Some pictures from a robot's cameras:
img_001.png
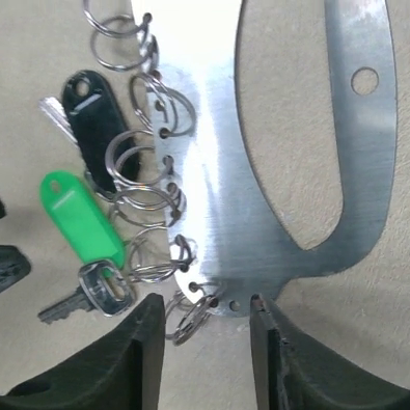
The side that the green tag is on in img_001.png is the left.
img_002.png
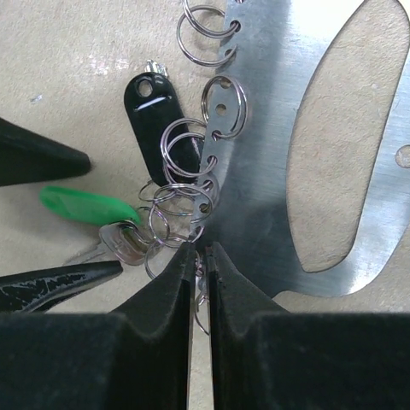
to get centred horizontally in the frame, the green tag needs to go right.
